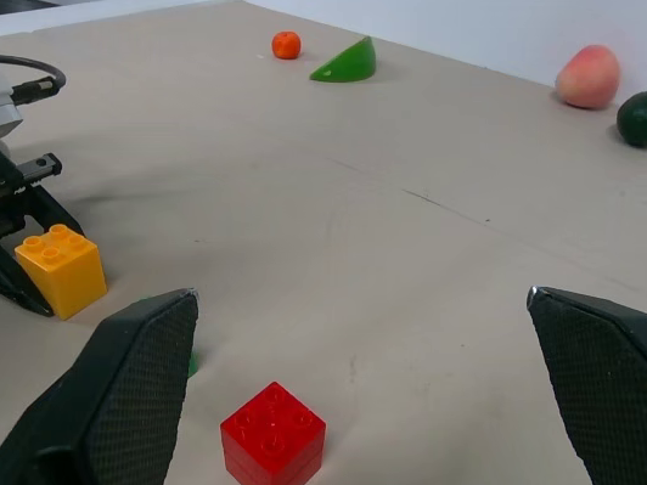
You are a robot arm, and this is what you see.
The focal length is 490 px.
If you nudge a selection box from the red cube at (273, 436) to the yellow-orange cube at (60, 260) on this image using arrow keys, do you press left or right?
left

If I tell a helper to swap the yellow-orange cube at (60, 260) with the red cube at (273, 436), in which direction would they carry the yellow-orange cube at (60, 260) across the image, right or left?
right

